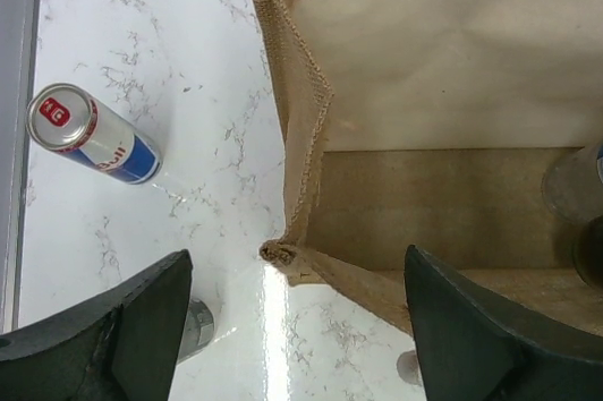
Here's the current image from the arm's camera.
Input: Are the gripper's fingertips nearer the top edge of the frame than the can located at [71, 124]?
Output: No.
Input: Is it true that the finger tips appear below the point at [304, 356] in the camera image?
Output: No.
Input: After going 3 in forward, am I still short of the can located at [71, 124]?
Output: yes
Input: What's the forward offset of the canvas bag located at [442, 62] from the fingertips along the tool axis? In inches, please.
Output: The remaining forward travel before the fingers are even with the canvas bag located at [442, 62] is 8.3 in.
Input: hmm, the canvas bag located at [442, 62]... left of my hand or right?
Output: To bring the tool in line with the canvas bag located at [442, 62], nudge it right.
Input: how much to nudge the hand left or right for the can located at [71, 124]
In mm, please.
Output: With respect to the gripper tips, the lateral displacement of the can located at [71, 124] is 167 mm left.
